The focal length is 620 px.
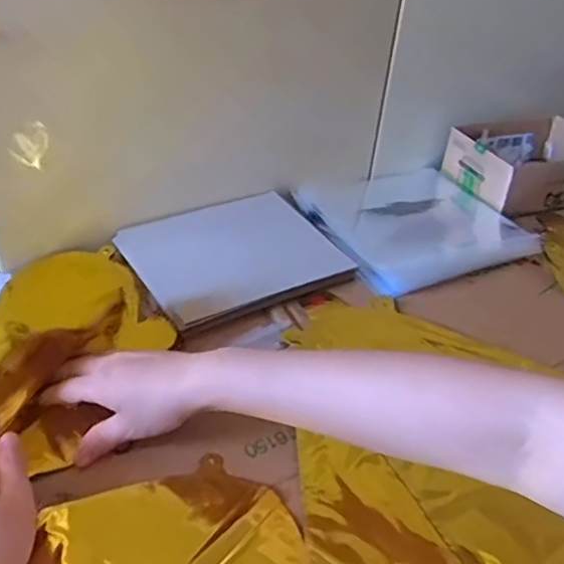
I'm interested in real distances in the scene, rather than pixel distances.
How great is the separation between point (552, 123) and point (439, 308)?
0.437 m

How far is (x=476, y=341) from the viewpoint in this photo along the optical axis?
58.7 cm

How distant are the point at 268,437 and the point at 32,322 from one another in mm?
246

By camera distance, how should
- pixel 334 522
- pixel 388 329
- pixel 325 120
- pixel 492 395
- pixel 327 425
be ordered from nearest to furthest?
pixel 492 395, pixel 327 425, pixel 334 522, pixel 388 329, pixel 325 120

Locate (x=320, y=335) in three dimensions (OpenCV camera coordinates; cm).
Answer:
(3.6, 4.9, 57.5)

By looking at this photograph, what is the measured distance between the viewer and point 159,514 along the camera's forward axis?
0.425 meters

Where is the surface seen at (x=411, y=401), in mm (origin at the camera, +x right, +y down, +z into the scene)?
(75, 69, 360)

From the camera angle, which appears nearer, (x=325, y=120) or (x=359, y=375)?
(x=359, y=375)

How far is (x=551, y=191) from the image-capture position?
794 millimetres

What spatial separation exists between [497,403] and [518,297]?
13.79 inches

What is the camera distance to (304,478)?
1.490 ft

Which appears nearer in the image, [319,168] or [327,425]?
[327,425]

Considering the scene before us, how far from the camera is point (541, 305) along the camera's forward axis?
0.654m

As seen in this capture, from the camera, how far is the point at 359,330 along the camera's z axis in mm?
585

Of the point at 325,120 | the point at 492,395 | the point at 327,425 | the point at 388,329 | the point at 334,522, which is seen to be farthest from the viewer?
the point at 325,120

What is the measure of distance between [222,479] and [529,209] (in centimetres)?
56.6

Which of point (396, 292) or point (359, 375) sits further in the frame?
point (396, 292)

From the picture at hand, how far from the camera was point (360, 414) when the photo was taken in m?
0.374

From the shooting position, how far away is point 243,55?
26.82 inches

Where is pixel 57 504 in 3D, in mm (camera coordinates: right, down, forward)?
(-151, 149, 422)

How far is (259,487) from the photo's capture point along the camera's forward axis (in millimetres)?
442

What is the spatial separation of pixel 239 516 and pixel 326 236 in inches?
13.99

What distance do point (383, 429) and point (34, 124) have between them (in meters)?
0.554
